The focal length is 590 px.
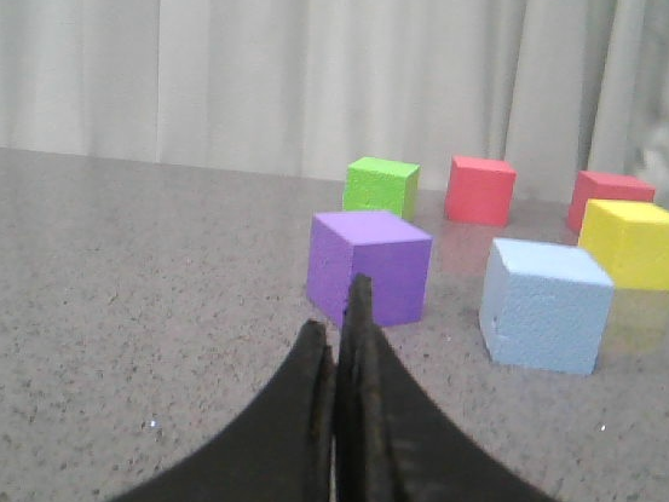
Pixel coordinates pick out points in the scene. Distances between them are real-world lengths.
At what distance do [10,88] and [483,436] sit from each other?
715 mm

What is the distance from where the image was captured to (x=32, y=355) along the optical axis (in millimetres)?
325

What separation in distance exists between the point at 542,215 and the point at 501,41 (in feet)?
0.727

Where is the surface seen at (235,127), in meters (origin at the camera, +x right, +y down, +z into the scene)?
(-0.125, -0.156, 0.749)

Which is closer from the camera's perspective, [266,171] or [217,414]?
[217,414]

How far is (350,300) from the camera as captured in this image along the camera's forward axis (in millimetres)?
122

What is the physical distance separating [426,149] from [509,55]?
15.3 centimetres

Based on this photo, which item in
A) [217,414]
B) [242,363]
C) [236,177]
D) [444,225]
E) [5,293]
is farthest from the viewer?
[236,177]

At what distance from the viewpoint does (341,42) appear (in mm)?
720

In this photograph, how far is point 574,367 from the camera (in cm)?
35.8

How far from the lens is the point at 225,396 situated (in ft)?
1.000

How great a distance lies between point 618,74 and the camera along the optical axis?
712 millimetres

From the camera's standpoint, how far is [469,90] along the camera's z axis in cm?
73.3

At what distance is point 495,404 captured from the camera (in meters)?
0.320

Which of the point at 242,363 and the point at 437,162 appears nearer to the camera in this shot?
the point at 242,363

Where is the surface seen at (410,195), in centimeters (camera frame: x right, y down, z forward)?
(7.6, -5.6, 58.8)

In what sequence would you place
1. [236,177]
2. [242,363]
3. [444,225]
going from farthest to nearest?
[236,177] → [444,225] → [242,363]

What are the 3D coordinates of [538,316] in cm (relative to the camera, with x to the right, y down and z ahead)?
(12.0, 3.8, 34.9)

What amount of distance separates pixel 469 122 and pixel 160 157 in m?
0.397

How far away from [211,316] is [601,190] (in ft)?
1.414

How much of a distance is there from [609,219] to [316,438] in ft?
1.578

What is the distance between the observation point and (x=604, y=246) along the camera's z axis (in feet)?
1.660

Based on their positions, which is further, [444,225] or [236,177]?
[236,177]
